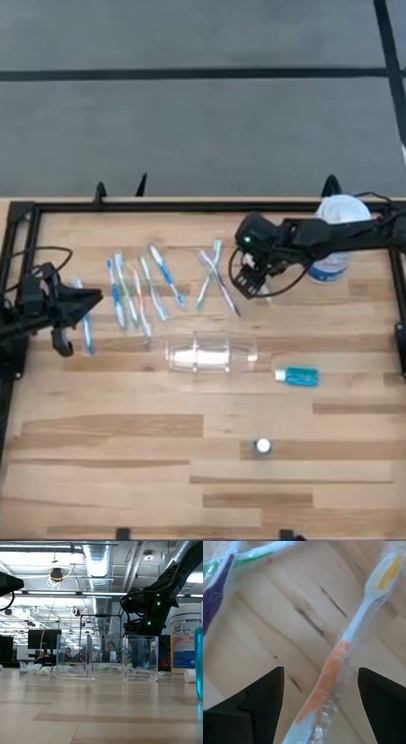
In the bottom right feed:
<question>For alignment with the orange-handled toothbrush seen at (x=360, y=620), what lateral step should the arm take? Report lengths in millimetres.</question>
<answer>Right by 27 mm</answer>
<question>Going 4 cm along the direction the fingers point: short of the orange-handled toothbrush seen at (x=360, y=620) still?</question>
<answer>No</answer>
